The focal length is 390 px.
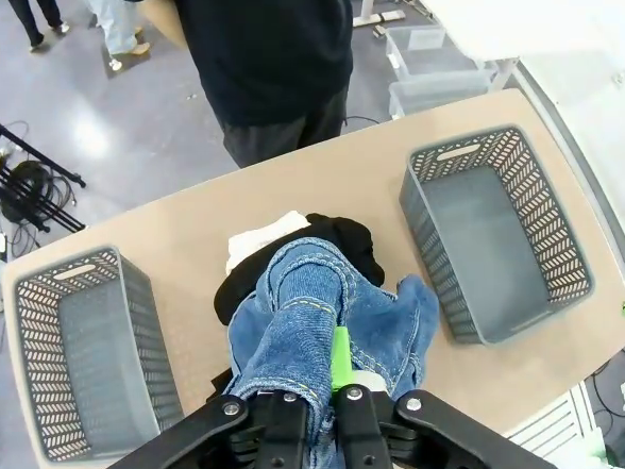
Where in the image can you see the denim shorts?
(315,329)

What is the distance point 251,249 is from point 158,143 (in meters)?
1.39

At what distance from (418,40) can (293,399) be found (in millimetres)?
2116

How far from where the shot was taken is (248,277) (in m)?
0.53

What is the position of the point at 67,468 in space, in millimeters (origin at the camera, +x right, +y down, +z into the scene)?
(-441, 424, 500)

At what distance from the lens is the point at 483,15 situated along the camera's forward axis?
32.62 inches

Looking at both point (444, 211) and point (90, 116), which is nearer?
point (444, 211)

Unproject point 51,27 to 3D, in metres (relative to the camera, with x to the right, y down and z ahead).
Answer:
(-1.853, -1.467, 1.992)

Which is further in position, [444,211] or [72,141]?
[72,141]

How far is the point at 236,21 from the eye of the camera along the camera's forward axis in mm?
563

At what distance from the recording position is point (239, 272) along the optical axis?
53.9 cm

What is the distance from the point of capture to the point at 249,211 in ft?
2.13

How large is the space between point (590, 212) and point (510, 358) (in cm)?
35.2

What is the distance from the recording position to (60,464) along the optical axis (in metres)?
0.40

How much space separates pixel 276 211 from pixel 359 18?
68.58 inches

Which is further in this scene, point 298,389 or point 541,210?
point 541,210

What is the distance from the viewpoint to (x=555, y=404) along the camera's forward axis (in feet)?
2.13

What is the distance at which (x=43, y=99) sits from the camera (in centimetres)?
185.8
